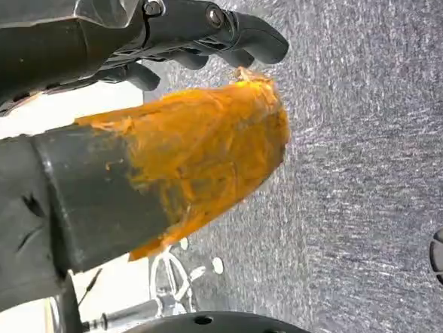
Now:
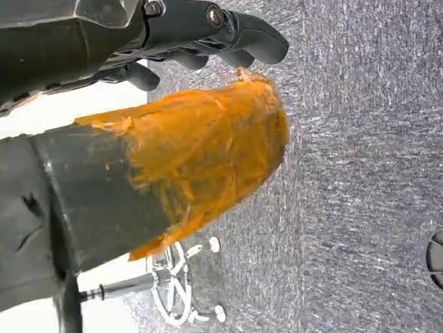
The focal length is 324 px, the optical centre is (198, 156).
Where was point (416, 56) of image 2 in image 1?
[398, 62]
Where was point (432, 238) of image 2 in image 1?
[433, 238]
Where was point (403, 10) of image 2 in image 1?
[382, 21]
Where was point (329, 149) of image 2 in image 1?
[325, 158]
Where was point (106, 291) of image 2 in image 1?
[109, 320]
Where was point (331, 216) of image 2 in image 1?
[332, 225]
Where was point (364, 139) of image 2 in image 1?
[357, 145]
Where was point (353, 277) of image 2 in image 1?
[360, 286]
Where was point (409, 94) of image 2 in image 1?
[396, 98]
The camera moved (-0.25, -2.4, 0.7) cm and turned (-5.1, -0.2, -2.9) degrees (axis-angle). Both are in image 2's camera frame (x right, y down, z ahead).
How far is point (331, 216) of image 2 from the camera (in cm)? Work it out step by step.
Match in image 1: (332, 225)
Lens distortion: small
Corrected for the turn = (332, 225) rotated by (5.1, 0.2, 2.9) degrees = (328, 202)
Parallax in y = 202 - 216 = -14 px
Pixels from centre = 202 - 156 = 46 px
Depth = (focal length * move down - pixels from centre * move ahead) / parallax = (324 * (-2.4) - 46 * 0.7) / (-14) = (-777.6 - 32.2) / (-14) = -809.8 / (-14) = 57.8 cm
